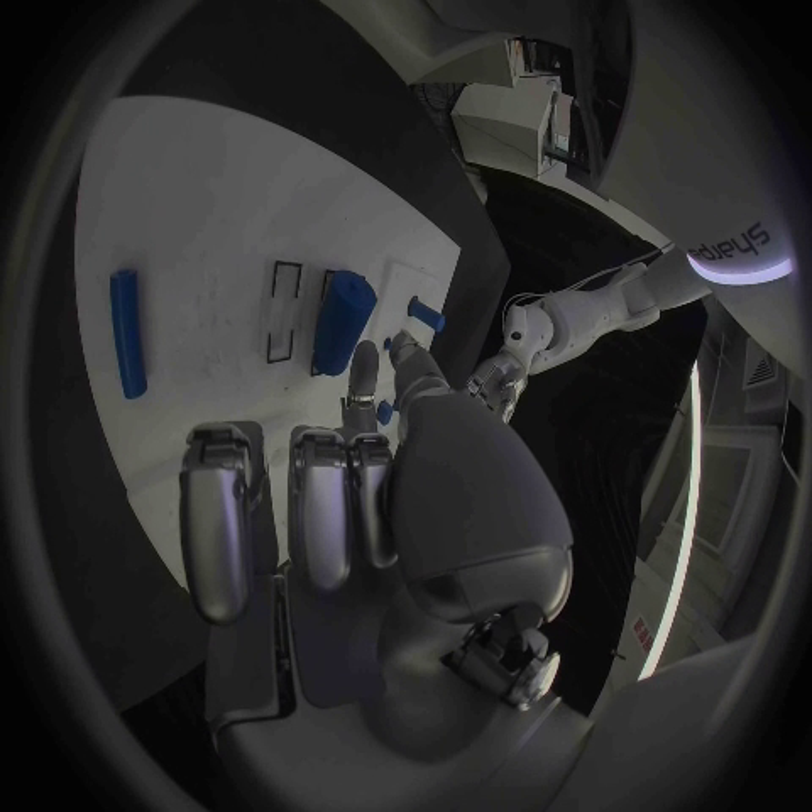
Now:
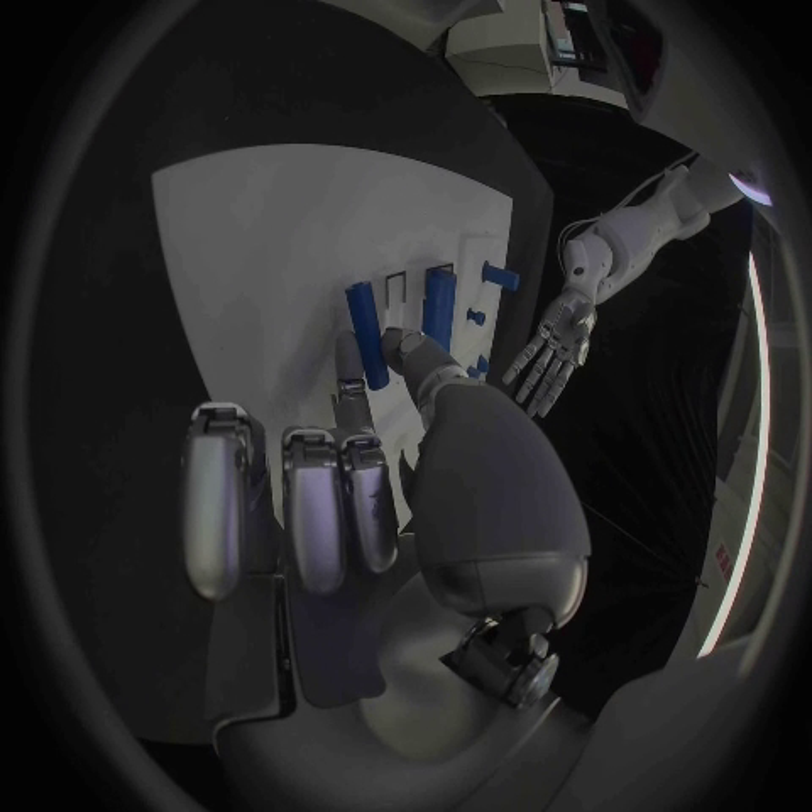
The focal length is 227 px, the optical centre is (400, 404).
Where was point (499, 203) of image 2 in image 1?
[444, 246]
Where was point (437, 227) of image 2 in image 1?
[360, 238]
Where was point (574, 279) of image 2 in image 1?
[510, 343]
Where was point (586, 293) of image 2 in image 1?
[520, 359]
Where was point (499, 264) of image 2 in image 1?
[432, 306]
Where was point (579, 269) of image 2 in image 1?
[517, 334]
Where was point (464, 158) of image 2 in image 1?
[411, 183]
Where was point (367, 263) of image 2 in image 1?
[267, 245]
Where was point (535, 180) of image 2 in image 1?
[491, 242]
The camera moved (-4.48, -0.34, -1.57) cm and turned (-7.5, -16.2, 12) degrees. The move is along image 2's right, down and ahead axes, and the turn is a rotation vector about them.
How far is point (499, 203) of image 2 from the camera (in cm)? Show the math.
Match in image 1: (444, 246)
Lens distortion: too large to triangulate
Depth ≈ 24.6 cm
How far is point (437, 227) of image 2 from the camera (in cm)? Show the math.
Match in image 1: (360, 238)
Lens distortion: too large to triangulate
Depth ≈ 17.8 cm
